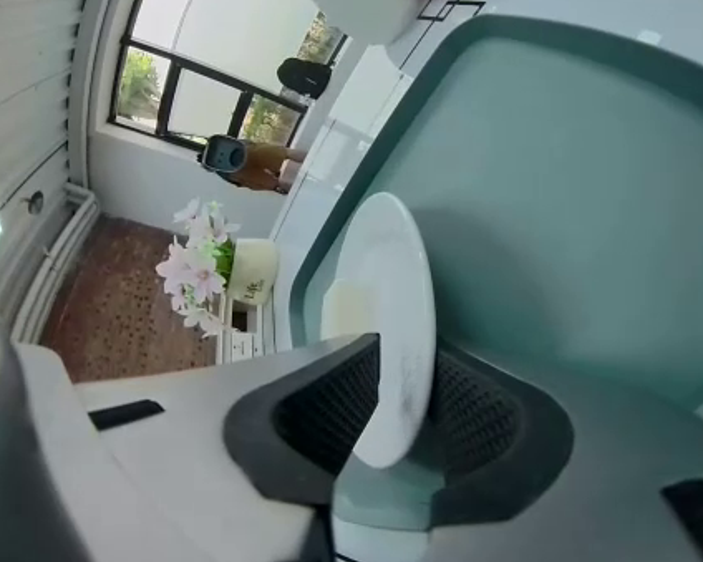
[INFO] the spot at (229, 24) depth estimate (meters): 1.541
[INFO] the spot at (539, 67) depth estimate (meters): 0.075
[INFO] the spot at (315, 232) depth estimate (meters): 0.319
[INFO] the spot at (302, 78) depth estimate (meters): 1.843
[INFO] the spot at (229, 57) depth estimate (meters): 1.801
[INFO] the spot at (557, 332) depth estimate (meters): 0.079
